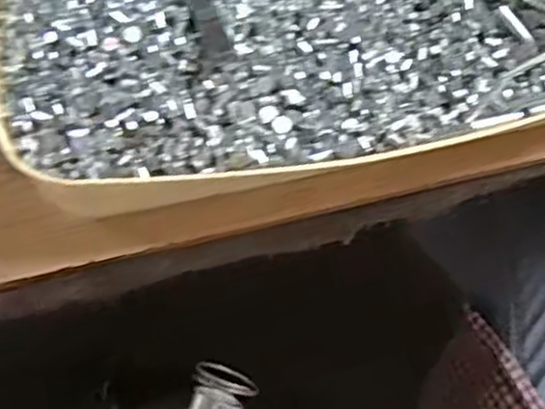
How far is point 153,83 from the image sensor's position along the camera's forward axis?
30.3 cm

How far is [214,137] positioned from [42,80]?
7.7 cm

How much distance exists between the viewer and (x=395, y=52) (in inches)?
12.66

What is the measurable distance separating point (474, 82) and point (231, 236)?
13.1 cm

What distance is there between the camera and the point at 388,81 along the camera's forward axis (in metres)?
0.315

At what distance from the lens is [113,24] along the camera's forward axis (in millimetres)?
321

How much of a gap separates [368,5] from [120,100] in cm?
12.6

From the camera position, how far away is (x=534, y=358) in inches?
17.93

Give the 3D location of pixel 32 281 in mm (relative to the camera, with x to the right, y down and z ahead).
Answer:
(-105, 33, 330)

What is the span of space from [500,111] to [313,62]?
0.283ft

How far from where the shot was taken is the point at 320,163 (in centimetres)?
29.8

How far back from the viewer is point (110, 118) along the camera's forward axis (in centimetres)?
29.9

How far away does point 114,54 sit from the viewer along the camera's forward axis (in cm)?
31.4

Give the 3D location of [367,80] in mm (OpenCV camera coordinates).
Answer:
(42, -55, 312)

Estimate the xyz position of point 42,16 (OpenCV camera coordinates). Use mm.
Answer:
(-104, -86, 331)

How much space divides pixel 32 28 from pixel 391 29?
0.162 metres

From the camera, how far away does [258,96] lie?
30.3 centimetres

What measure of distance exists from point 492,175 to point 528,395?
0.178 meters
